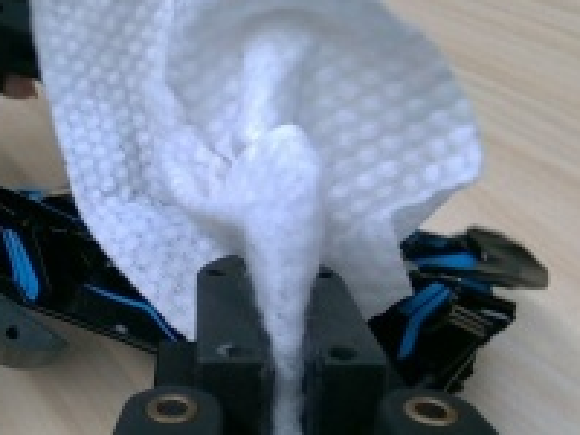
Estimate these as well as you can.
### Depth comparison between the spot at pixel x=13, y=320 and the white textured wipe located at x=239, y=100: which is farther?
the spot at pixel x=13, y=320

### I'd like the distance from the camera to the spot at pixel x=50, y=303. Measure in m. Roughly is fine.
0.16 meters

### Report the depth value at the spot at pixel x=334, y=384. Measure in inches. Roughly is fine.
3 inches

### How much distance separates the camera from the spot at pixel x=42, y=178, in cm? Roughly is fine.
23 centimeters

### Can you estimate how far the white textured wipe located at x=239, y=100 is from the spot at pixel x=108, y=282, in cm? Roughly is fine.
7 centimeters

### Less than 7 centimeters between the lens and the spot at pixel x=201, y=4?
no

